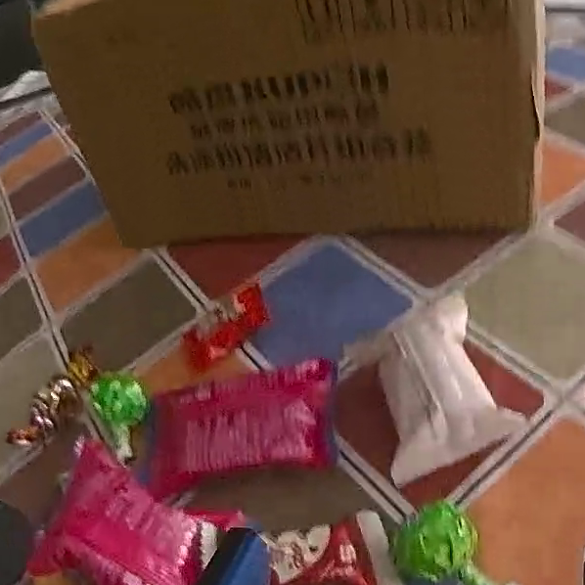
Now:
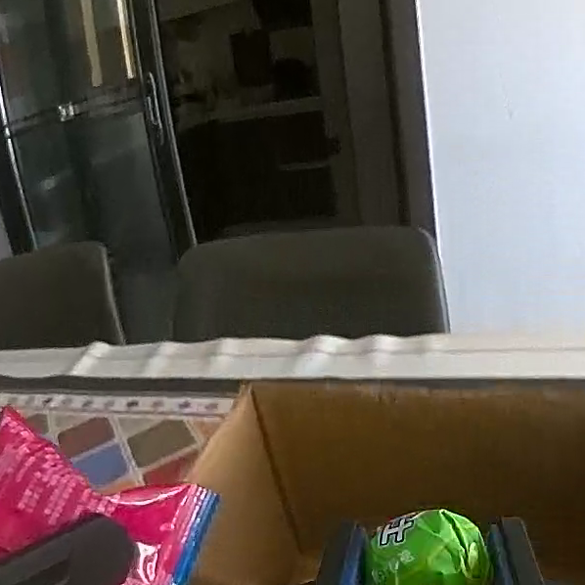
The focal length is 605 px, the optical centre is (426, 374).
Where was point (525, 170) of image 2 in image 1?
out of view
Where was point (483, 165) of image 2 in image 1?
out of view
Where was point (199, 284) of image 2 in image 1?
out of view
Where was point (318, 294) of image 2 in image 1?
out of view
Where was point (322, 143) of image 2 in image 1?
out of view
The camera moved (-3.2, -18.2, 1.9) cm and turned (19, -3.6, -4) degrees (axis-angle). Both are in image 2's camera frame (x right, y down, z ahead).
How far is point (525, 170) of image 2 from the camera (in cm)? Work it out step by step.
Match in image 1: out of view, so can't triangulate
Estimated depth ≈ 130.9 cm
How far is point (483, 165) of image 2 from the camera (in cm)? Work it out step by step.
Match in image 1: out of view, so can't triangulate
Estimated depth ≈ 131.2 cm
